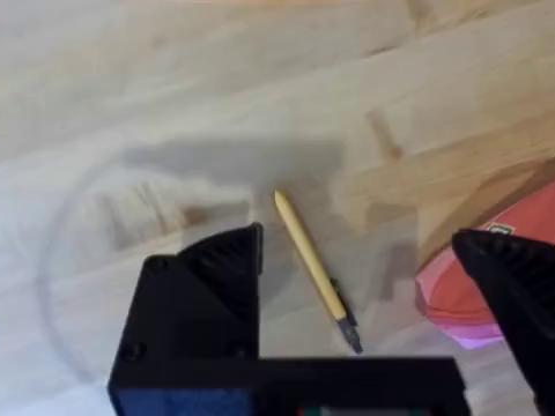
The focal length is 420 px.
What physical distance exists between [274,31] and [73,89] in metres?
0.161

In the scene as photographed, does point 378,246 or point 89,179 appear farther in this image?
point 378,246

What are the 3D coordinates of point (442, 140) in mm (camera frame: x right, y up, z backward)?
(137, 56, -356)

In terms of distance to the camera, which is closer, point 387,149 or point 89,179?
point 89,179

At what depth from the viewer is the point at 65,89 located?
12.32 inches

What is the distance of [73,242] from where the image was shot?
1.023ft

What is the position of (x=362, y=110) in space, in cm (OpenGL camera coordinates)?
(6.9, 7.9, -34.6)

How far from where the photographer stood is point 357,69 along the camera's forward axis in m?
0.346

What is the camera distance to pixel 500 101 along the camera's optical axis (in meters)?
0.364

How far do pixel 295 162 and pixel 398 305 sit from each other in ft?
0.480

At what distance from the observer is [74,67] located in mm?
314

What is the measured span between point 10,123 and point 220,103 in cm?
15.6

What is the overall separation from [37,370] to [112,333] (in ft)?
0.198

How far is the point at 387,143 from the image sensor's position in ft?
1.146

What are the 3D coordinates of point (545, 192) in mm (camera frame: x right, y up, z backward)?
(216, 13, -347)

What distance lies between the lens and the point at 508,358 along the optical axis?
37.0 cm

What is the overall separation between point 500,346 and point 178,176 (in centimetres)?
30.7

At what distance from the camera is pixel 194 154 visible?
0.326 m

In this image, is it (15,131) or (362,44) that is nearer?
(15,131)

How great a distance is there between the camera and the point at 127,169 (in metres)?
0.318

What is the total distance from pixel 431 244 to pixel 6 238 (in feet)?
1.093
